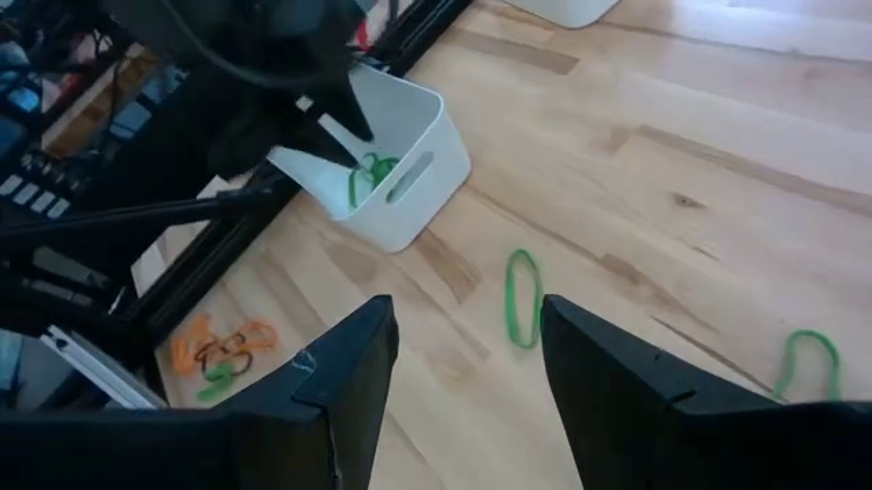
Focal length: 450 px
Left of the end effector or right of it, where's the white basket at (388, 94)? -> Left
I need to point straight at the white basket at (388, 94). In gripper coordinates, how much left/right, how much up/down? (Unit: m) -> 0.057m to the left / 0.038m up
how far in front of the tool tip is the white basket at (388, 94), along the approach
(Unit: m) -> 0.377m
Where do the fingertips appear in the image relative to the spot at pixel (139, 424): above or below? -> Above
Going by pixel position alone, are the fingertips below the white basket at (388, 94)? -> Yes
